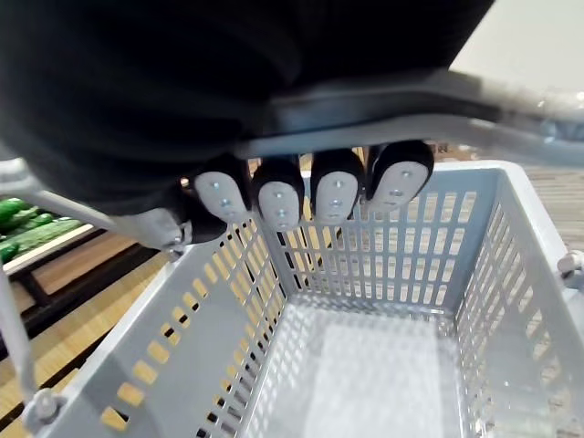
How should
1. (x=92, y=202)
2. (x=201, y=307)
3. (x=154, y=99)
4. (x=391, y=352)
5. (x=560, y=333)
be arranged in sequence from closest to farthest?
(x=154, y=99) → (x=92, y=202) → (x=560, y=333) → (x=201, y=307) → (x=391, y=352)

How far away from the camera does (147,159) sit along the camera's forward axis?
6.1cm

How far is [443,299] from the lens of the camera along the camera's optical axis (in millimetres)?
330

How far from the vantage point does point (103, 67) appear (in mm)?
45

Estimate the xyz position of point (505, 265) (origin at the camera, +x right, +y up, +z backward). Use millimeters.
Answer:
(153, -24, -191)

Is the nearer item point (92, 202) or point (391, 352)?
point (92, 202)

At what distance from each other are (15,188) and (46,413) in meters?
0.110

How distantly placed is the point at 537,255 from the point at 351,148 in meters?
0.135

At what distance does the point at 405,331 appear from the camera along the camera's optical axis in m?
0.329

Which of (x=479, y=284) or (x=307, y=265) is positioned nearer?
(x=479, y=284)

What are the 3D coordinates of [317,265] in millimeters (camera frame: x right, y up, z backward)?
(41, -45, -350)

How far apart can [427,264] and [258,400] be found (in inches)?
9.36

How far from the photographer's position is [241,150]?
0.074 m

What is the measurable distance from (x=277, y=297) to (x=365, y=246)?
14.5cm

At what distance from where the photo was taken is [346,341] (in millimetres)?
340

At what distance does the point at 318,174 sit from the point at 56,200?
0.107 metres

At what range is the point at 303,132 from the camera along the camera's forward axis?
6.7cm

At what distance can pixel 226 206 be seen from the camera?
8.6cm

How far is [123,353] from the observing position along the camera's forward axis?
0.162 metres

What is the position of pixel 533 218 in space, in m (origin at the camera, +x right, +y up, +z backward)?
(0.146, 0.007, -0.161)

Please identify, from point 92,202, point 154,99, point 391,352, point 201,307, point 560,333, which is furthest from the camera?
point 391,352

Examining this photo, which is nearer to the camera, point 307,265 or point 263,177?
point 263,177

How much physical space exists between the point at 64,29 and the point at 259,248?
298mm
